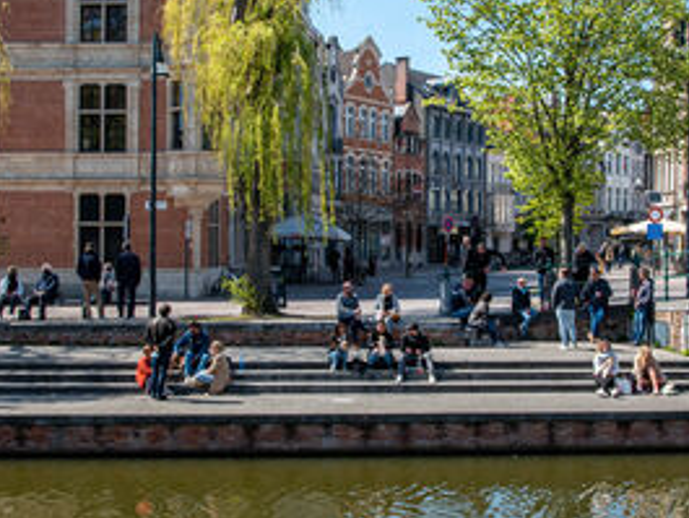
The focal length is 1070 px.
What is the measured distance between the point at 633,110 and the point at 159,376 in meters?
15.1

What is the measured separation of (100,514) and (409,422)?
4793 millimetres

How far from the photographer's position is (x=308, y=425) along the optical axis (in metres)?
15.5

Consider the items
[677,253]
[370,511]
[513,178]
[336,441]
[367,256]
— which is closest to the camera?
[370,511]

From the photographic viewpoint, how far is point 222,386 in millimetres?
17163

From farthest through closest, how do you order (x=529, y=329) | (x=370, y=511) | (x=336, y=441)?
(x=529, y=329) > (x=336, y=441) > (x=370, y=511)

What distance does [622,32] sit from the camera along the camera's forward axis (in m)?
25.5

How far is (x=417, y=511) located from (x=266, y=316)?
1019 cm

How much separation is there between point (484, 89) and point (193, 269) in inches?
386

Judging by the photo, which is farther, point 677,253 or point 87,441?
point 677,253

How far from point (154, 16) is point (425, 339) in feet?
51.8

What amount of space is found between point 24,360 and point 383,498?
8.25 m

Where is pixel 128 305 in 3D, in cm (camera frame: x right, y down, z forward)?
(-467, 102, 2356)

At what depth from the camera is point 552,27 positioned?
25460 mm

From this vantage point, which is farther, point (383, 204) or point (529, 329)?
point (383, 204)

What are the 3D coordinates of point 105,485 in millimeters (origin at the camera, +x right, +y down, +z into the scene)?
(-3060, 2911, 13948)

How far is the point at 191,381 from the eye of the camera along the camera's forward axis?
1748 cm

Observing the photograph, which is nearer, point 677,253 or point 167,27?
point 167,27

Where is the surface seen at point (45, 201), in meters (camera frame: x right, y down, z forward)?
(-8.39, -1.61, 30.68)

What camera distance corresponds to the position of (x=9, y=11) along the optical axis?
30.5 metres

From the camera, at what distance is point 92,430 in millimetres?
15533

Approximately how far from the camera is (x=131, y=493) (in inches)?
534

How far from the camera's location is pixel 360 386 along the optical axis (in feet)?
57.7
